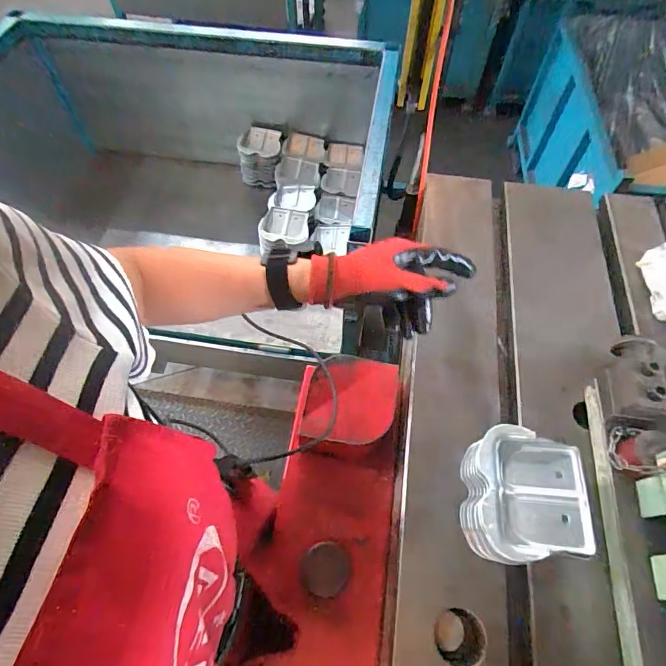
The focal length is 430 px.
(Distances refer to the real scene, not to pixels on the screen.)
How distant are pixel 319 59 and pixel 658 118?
1.527 meters

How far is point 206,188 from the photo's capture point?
147.0cm

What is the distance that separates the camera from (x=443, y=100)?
8.239ft

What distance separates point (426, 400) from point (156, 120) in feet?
3.932

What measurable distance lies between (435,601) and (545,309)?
17.01 inches

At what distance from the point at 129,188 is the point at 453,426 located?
1.417m

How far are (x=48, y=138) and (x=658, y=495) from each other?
5.669 feet

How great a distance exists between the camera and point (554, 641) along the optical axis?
1.411 feet

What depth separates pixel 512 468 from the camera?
44.4cm

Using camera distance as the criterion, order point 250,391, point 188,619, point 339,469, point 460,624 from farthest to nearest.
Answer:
point 250,391 → point 339,469 → point 460,624 → point 188,619

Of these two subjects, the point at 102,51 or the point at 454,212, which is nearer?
the point at 454,212

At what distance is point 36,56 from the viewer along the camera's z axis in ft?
3.751

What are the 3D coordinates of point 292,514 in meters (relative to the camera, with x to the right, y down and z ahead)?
(-0.055, 0.250, 0.586)

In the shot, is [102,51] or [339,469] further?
[102,51]

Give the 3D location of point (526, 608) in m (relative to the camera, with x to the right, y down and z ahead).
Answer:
(0.201, 0.286, 0.443)

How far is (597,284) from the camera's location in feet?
2.061

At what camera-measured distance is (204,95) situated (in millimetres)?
1167

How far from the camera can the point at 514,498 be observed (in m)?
0.428

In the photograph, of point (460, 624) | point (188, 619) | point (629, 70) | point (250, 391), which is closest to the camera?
point (188, 619)

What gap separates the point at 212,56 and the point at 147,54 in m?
0.172

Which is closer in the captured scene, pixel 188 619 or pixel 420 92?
pixel 188 619

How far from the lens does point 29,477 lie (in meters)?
0.192

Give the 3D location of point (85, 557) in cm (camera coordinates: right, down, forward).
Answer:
(-11.4, 10.3, 19.6)
